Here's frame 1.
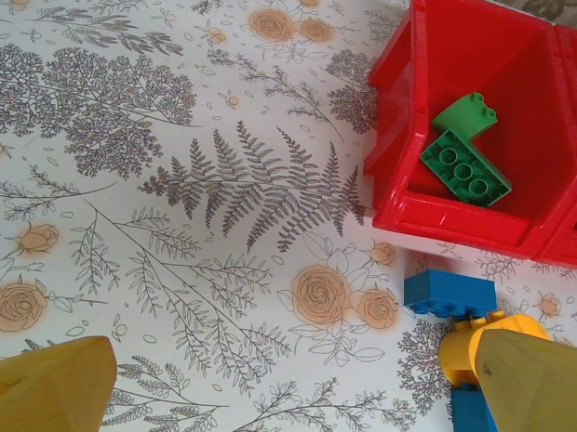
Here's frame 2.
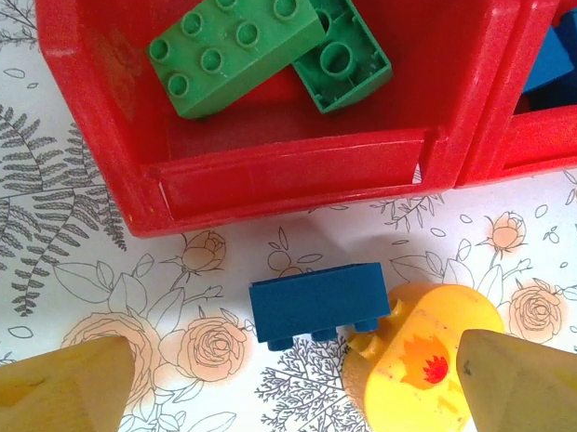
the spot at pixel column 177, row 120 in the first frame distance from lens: 264 millimeters
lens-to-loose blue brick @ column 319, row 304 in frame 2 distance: 125 millimeters
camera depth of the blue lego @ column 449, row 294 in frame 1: 225 millimeters
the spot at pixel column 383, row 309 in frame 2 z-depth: 127 millimeters
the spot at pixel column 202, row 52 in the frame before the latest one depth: 293 millimeters
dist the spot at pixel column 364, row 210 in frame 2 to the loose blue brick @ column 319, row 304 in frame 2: 57 millimeters
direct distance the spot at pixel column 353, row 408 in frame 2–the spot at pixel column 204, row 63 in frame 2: 151 millimeters
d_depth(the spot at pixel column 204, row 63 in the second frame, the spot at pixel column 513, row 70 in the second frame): 26 millimeters
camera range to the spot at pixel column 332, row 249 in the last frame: 161 millimeters
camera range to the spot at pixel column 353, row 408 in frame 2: 152 millimeters
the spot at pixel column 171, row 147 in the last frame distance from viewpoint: 154 millimeters
